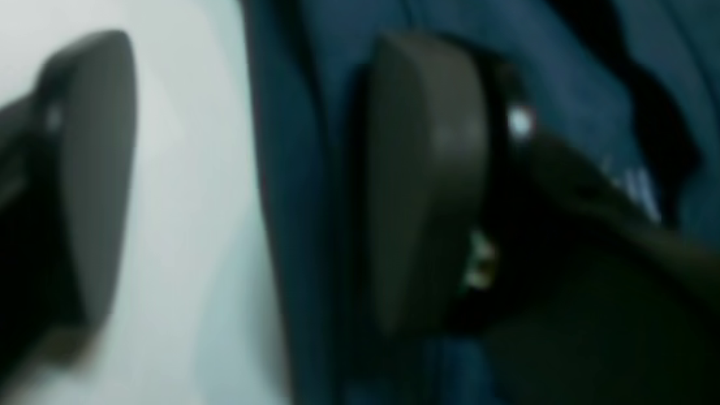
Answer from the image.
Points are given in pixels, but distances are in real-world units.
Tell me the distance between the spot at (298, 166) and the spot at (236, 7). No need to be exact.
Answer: 3 centimeters
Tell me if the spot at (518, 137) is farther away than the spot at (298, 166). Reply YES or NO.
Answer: NO
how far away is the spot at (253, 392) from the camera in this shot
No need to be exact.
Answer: 13 centimeters
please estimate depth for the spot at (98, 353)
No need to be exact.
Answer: 11 centimeters
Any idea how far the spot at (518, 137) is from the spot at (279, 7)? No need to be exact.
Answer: 5 centimeters
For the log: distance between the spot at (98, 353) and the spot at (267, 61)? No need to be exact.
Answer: 6 centimeters
